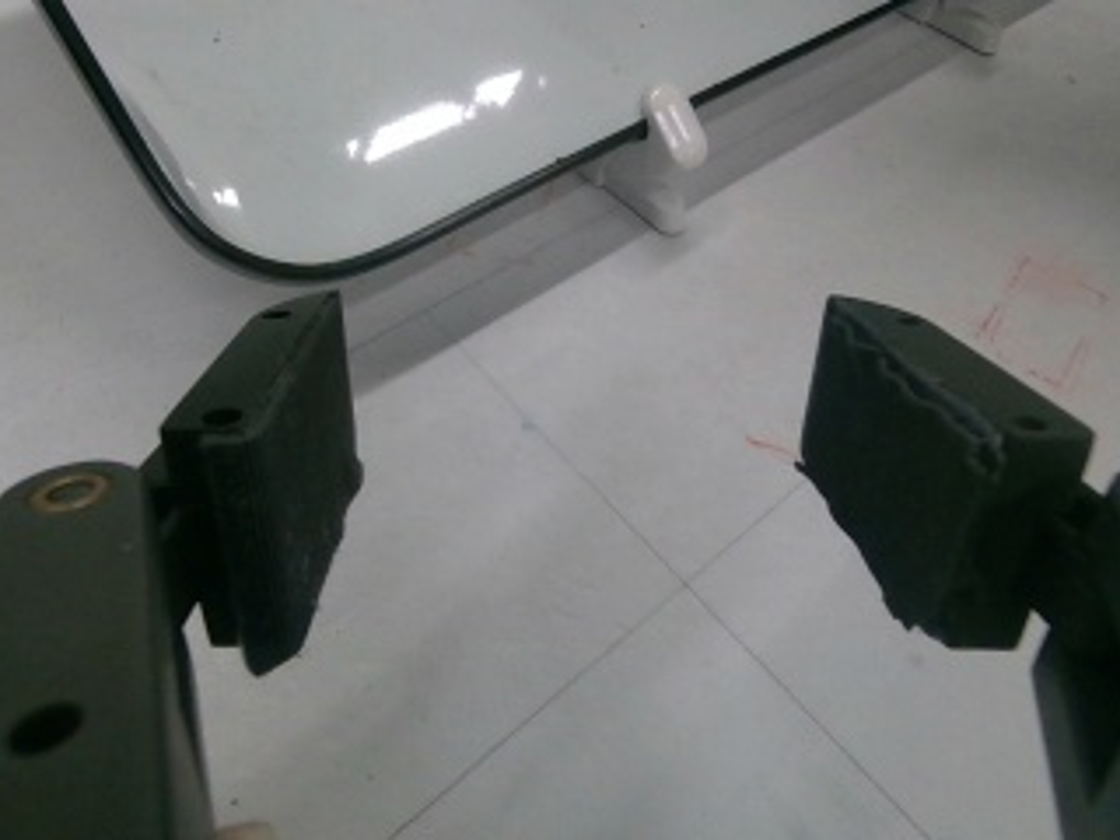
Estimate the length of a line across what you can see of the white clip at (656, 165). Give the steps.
True size ≈ 3.1 cm
Opposite edges: (629, 204), (694, 113)
Size in pixels = √((694 - 629)² + (204 - 113)²) = 112 px
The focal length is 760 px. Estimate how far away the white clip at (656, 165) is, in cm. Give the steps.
Distance from the camera = focal length · true size / size in pixels = 760 · 3.1 / 112 = 21.0 cm
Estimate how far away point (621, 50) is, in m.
0.19
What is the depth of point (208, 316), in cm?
18.7
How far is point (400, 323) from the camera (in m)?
0.19
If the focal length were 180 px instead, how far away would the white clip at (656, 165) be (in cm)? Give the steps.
Distance from the camera = focal length · true size / size in pixels = 180 · 3.1 / 112 = 5.0 cm
